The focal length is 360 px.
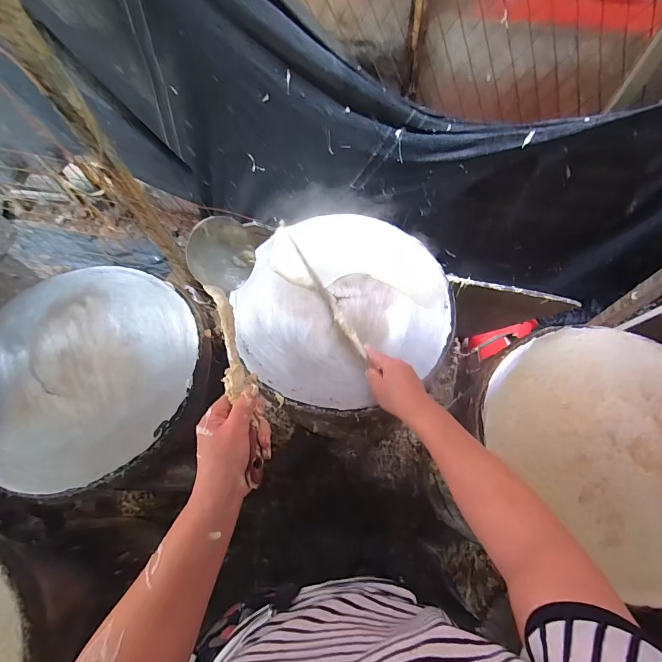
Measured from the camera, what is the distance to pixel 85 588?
537 mm

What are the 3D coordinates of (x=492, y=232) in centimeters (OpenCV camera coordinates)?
(64.4, -38.7, 142.5)

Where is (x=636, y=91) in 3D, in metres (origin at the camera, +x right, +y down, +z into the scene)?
(0.819, -0.636, 0.968)

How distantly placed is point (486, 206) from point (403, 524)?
117.6 centimetres

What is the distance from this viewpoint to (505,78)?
1.073m

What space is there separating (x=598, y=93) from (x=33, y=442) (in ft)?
5.084

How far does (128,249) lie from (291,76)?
120.2 centimetres

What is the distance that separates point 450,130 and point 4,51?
1.006m

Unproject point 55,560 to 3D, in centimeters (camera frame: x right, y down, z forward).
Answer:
(-42.7, 35.9, 56.1)

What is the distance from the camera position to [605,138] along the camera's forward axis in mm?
1010

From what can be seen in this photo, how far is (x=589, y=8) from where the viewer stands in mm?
902

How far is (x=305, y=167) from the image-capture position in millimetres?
1250

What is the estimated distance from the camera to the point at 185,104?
1.184 m

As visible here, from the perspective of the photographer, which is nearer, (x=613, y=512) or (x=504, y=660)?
(x=504, y=660)

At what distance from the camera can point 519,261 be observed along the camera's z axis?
60.39 inches

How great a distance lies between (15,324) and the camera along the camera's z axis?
62.1 cm

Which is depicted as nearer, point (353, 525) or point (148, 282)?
point (148, 282)

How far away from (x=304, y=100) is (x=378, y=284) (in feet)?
2.477

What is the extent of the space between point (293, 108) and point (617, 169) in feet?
3.212

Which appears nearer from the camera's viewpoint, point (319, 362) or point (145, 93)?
point (319, 362)

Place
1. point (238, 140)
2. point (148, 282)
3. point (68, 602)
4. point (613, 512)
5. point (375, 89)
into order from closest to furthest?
point (613, 512), point (68, 602), point (148, 282), point (375, 89), point (238, 140)

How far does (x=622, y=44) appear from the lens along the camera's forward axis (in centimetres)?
94.0

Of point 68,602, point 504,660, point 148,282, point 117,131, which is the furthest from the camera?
point 117,131
